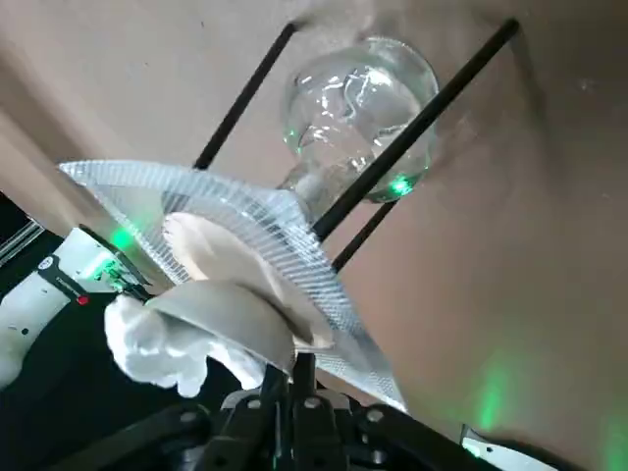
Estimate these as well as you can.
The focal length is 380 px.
Q1. Could you check if the crucible at column 231, row 318 is closer to the camera than 30 centimetres? Yes or no?
A1. yes

Q2. Could you check if the modeling clay sample at column 158, row 339 is closer to the camera than 6.6 centimetres? Yes or no?
A2. no

Q3. Could you check if pixel column 533, row 444 is closer to the camera than 31 centimetres? Yes or no?
A3. no

Q4. Could you check if pixel column 247, row 311 is closer to the camera than 30 centimetres? Yes or no?
A4. yes

Q5. Could you check if pixel column 231, row 192 is closer to the camera than 5 centimetres? Yes or no?
A5. no

Q6. Could you check if pixel column 597, row 168 is closer to the camera than 10 centimetres? Yes or no?
A6. no

Q7. For pixel column 87, row 237 and pixel column 503, row 170, which is farther from the camera?
A7. pixel column 87, row 237

